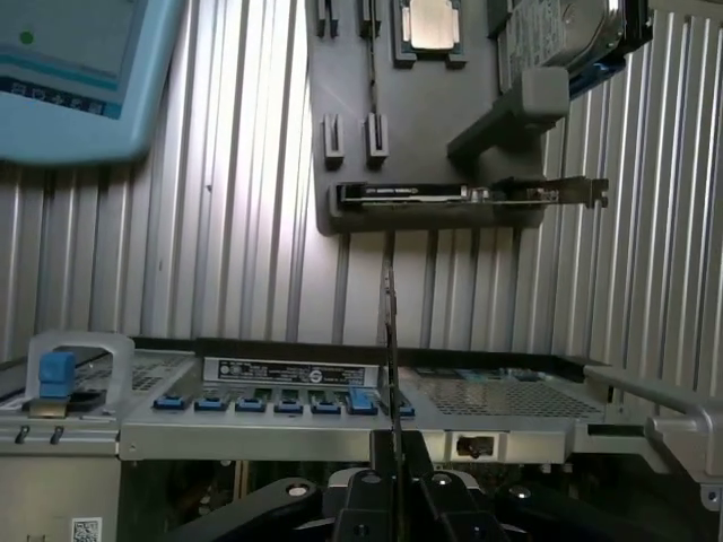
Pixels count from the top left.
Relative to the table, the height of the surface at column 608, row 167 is 0 inches.
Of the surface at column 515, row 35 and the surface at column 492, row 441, the surface at column 492, row 441 is higher.
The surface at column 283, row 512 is 11 inches above the table.
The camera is 15 inches above the table.
